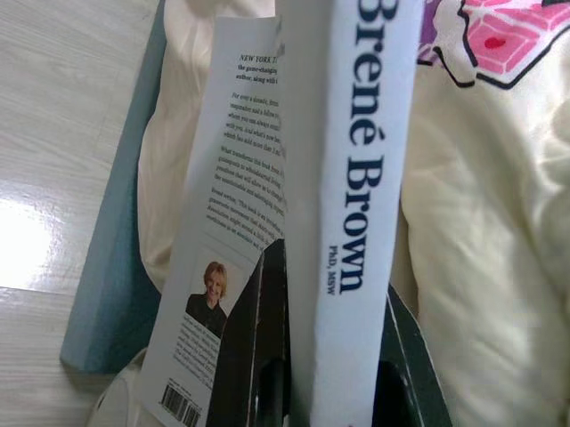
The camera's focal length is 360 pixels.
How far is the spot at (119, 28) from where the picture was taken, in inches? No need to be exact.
24 in
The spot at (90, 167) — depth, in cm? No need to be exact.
52 cm
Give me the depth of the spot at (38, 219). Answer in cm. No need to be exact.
49 cm
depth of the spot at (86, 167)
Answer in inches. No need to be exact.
20 in
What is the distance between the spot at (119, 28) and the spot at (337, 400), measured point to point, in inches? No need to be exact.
28 in
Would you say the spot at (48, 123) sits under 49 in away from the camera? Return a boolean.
True
